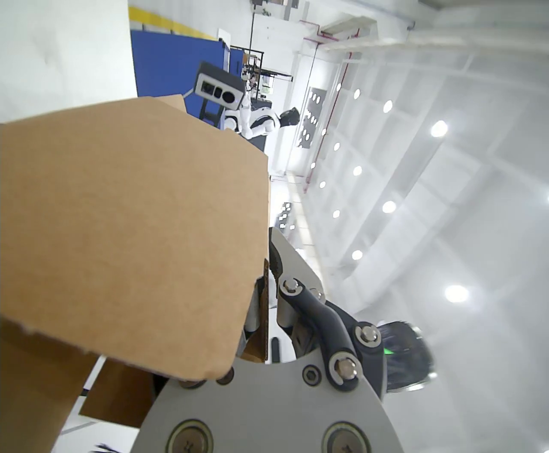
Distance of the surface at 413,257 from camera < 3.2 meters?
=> No.
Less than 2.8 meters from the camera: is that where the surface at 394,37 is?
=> No.
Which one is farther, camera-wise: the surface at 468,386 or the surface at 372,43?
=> The surface at 372,43.
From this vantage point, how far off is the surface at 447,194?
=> 3.71 meters.
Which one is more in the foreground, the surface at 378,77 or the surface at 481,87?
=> The surface at 481,87.
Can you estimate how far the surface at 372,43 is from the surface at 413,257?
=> 5.67 meters.
